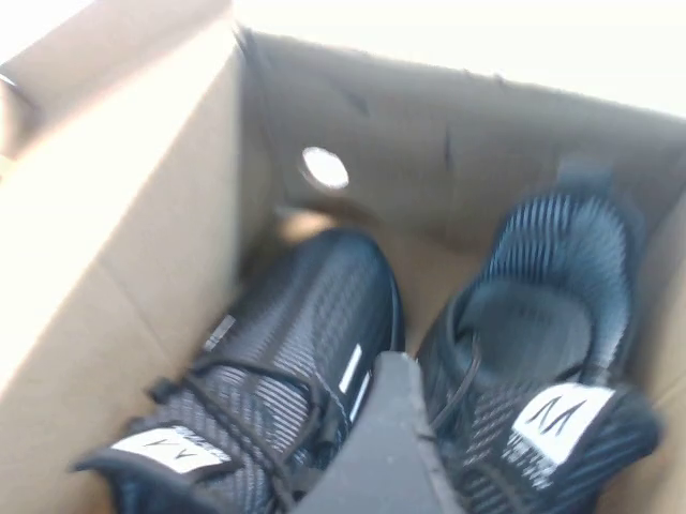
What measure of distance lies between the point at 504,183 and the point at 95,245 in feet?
0.61

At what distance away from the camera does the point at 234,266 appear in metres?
0.35

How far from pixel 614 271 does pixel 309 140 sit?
0.17 metres

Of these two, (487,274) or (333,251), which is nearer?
(487,274)

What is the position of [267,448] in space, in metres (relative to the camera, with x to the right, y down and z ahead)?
(-0.027, 0.066, 0.242)

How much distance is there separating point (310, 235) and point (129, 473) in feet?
0.59

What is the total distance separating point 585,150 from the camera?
0.896 ft

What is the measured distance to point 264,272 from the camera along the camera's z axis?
13.80 inches

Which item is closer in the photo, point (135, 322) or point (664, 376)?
point (664, 376)

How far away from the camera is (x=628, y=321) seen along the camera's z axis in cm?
24.7

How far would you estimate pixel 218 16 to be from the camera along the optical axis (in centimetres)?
31.1

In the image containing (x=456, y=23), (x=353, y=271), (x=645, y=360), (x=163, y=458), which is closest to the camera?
(x=163, y=458)

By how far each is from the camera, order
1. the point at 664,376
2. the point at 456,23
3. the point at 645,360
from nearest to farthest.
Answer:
the point at 664,376 → the point at 645,360 → the point at 456,23

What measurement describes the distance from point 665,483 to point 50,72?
37.9 cm

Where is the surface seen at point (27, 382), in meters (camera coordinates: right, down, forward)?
(-0.107, 0.038, 0.226)

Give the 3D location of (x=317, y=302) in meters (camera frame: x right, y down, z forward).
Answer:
(-0.010, 0.015, 0.305)

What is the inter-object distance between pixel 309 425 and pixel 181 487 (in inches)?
2.92

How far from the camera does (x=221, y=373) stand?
0.27 metres

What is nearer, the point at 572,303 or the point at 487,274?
the point at 572,303

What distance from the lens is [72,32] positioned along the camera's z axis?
359 mm

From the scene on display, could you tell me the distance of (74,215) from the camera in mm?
271

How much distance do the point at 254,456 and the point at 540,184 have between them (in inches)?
6.92

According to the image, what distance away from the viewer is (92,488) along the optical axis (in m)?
0.27
